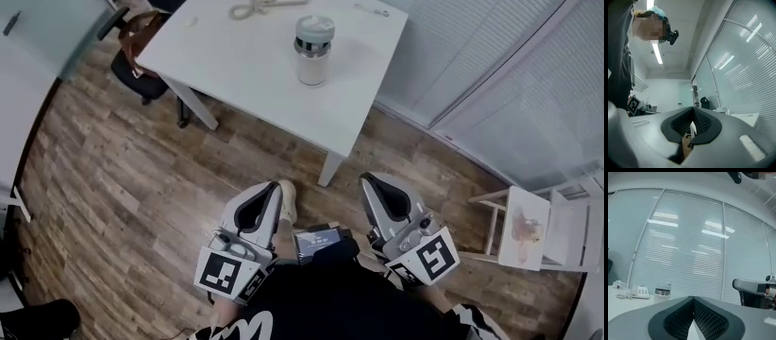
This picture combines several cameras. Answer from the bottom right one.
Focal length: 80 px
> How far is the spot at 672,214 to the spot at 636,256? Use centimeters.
Roughly 76.4 cm
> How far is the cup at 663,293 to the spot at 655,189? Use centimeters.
Roughly 172.6 cm
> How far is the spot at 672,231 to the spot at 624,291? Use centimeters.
Roughly 85.6 cm
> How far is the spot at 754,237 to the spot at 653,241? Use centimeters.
Roughly 166.8 cm
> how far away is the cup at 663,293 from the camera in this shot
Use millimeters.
Roughly 359 mm
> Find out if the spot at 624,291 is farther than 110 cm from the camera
No
